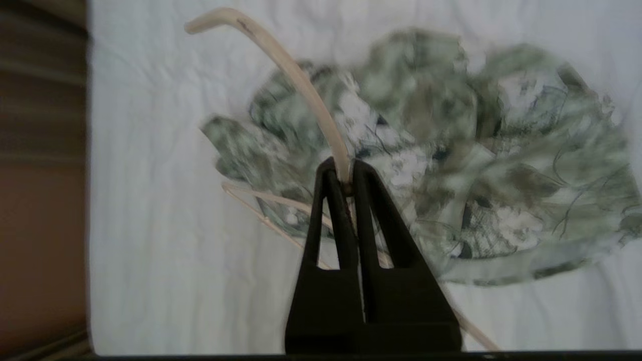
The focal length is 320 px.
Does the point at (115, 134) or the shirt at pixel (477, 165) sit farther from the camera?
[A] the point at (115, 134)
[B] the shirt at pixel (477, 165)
A
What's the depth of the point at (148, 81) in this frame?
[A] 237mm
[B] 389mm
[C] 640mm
C
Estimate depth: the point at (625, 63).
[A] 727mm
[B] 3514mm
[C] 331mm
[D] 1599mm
C
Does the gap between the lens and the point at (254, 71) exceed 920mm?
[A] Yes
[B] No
B
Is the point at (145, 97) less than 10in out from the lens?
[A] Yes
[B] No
B
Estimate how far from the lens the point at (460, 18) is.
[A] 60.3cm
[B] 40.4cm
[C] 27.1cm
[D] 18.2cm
B
